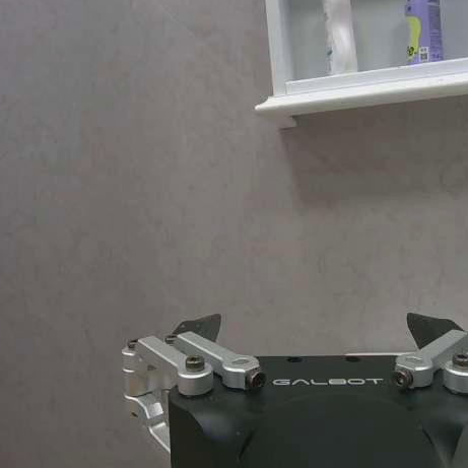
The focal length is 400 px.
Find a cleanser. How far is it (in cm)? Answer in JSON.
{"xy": [338, 26], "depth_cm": 52.0}
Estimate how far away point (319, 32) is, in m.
0.60
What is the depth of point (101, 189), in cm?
69.5
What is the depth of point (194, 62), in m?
0.64
